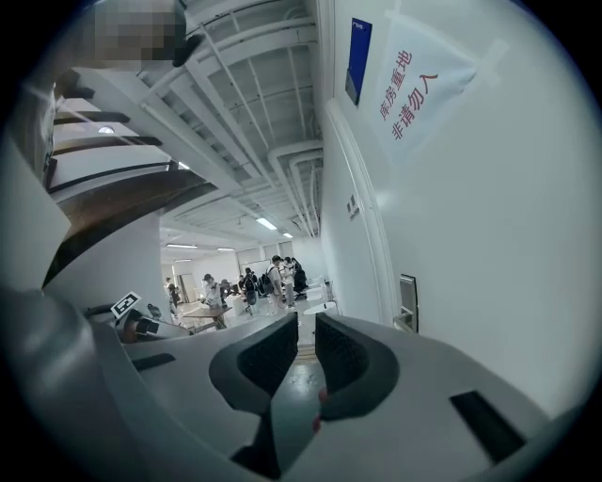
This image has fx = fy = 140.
Distance between pixel (233, 312) and pixel (352, 264) please
Answer in inches.

Pixel (352, 264) lies at a distance from pixel (233, 312) of about 163.0 inches.

Distance between pixel (384, 296) and pixel (345, 140) please
Answer in inches.

Pixel (345, 140) lies at a distance from pixel (384, 296) of about 27.0 inches.

Distance between pixel (186, 176) and pixel (301, 190) please
Answer in inches.

Pixel (301, 190) lies at a distance from pixel (186, 176) of about 56.8 inches.

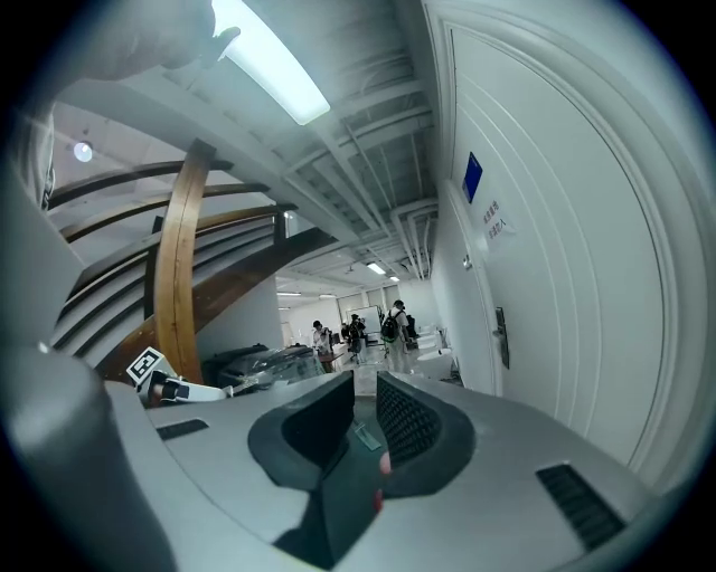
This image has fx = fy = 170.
Distance between pixel (282, 255) and pixel (256, 360) please
Answer in inches.

Pixel (256, 360) lies at a distance from pixel (282, 255) of about 32.2 inches.

Distance between pixel (289, 172) and pixel (341, 168) please
Answer in inches.

Pixel (341, 168) lies at a distance from pixel (289, 172) of about 15.4 inches.

Distance between pixel (461, 292) and pixel (474, 242) please
Answer in inches.

Pixel (474, 242) lies at a distance from pixel (461, 292) of about 35.3 inches.

